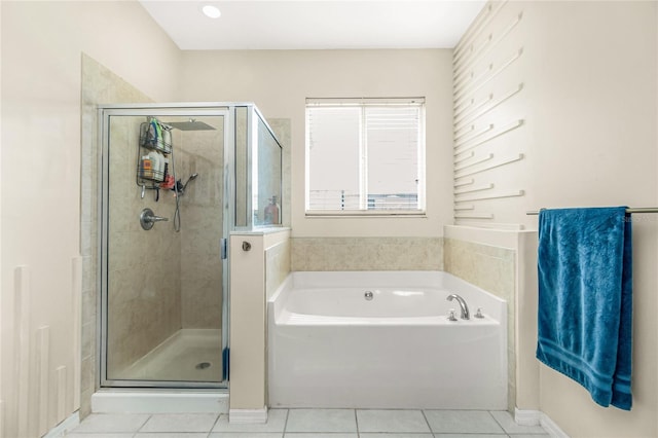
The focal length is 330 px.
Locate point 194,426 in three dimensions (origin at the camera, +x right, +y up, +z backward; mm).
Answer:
(-693, -1070, -1680)

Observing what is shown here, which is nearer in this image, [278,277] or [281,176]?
[278,277]

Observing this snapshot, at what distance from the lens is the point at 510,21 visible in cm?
193

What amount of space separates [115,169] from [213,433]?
1.51 meters

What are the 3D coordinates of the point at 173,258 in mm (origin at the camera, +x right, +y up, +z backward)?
(-937, -238, -1957)

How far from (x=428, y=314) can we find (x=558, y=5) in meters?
2.08

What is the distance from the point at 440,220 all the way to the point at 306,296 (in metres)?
1.31

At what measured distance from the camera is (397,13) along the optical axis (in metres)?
2.33

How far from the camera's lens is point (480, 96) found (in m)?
2.27

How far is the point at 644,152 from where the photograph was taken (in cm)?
115

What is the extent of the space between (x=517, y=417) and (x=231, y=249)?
1.74 meters

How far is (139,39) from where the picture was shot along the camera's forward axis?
220 cm

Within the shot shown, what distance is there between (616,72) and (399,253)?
185 centimetres

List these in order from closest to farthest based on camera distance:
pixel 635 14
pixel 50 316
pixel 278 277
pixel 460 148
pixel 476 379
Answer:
pixel 635 14 → pixel 50 316 → pixel 476 379 → pixel 278 277 → pixel 460 148

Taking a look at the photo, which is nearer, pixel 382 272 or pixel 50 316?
pixel 50 316

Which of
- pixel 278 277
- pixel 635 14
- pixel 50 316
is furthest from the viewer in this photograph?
pixel 278 277

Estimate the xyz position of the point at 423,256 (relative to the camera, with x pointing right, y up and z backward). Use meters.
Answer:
(0.81, -0.32, -2.80)

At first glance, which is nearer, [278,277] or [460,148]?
[278,277]

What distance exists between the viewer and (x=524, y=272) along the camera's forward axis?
1686 millimetres

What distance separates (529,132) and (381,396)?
1657 millimetres

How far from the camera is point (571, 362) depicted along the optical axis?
138cm

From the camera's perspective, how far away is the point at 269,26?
2469 millimetres

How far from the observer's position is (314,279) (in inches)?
110
